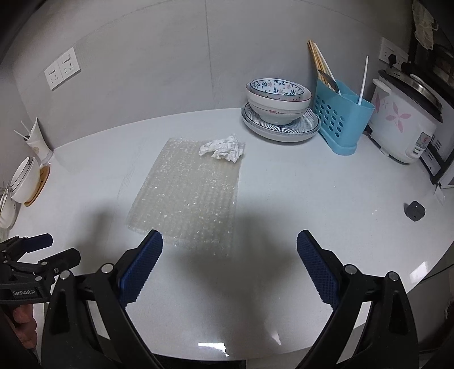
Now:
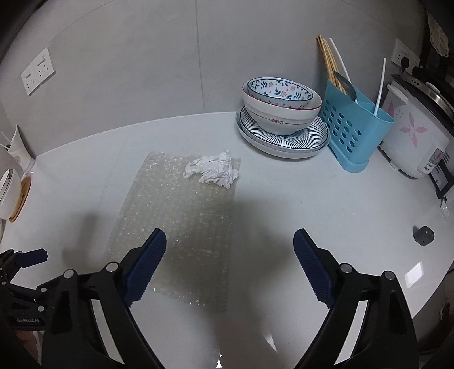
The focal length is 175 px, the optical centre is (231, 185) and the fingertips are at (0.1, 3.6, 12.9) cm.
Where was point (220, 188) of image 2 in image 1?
[229, 163]
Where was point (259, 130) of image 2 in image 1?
[261, 121]
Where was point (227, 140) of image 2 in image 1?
[234, 128]
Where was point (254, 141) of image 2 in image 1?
[256, 128]
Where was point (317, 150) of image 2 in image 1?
[308, 133]
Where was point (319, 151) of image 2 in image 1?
[310, 135]
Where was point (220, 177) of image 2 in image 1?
[228, 152]
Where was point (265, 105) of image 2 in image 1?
[264, 99]
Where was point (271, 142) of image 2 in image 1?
[270, 128]
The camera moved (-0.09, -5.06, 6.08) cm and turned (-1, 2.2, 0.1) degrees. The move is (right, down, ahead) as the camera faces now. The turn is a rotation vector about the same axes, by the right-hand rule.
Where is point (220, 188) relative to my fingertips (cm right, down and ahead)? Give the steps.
Same point in image 1: (229, 163)
Lens distortion: small
With the camera's turn undone = (229, 163) rotated by (1, -2.2, -0.1) degrees = (222, 160)
Shift in y = 160 − 188 = -28 px
Pixels from centre = 160 − 185 = -25 px
Depth = (focal length × move down − pixels from centre × move ahead) / shift = (175 × (-5.06) − (-25) × 6.08) / (-28) = (-885.5 − (-152)) / (-28) = -733.5 / (-28) = 26.2 cm
Right of the camera ≈ -1.5 cm
Down from the camera ≈ 0.6 cm
Offset = (right, down, depth) − fingertips = (-1.5, 0.6, 26.2) − (0.1, 3.6, 12.9) = (-1.6, -3.0, 13.3) cm
Is that point where the fingertips would close? no
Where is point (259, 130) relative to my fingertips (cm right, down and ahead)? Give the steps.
Same point in image 1: (261, 121)
Lens distortion: too large to triangulate
Depth by eye ≈ 31.7 cm
Right of the camera ≈ 5.4 cm
Down from the camera ≈ -10.3 cm
Offset = (right, down, depth) − fingertips = (5.4, -10.3, 31.7) − (0.1, 3.6, 12.9) = (5.3, -13.9, 18.8) cm
Is that point where the fingertips would close? no
